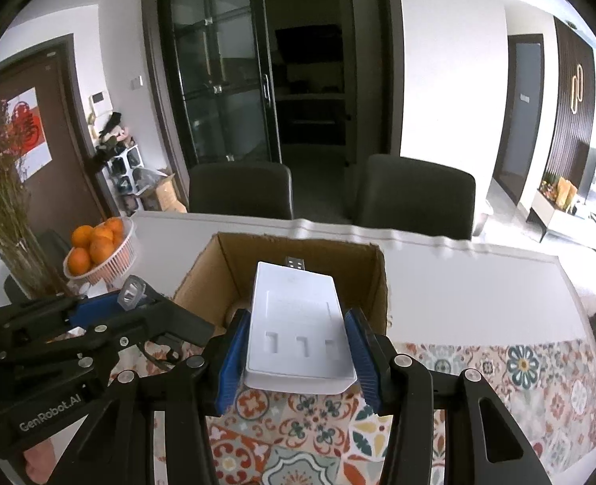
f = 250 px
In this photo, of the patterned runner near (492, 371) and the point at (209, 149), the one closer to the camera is the patterned runner near (492, 371).
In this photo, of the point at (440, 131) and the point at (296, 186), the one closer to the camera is the point at (440, 131).
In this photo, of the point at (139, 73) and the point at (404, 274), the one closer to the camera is the point at (404, 274).
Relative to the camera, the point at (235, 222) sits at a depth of 65cm.
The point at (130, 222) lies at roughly 58cm from the camera.
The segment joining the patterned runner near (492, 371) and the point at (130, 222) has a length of 90cm.
